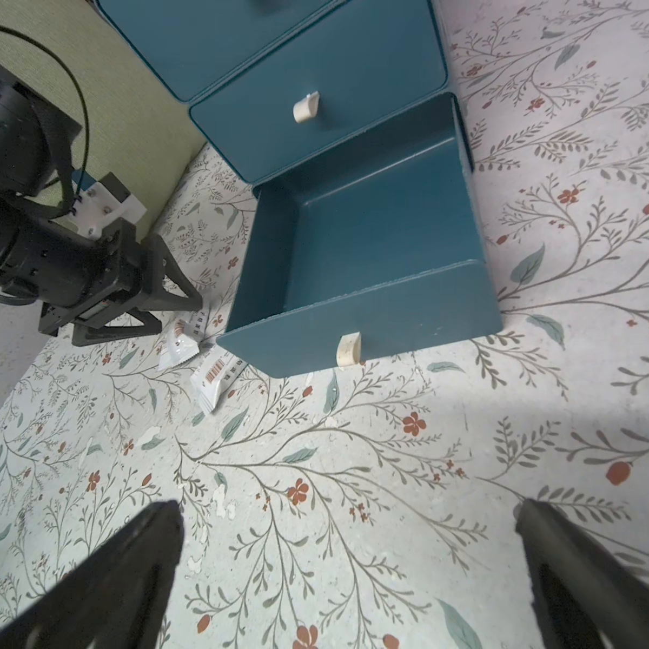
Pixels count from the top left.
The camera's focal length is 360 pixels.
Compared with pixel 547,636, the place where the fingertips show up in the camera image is higher.
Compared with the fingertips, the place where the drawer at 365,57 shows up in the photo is higher.
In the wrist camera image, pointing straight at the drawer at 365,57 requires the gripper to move up.
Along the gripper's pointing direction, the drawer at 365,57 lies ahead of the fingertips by 22.7 centimetres.
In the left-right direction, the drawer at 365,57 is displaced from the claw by 0.9 centimetres to the right.
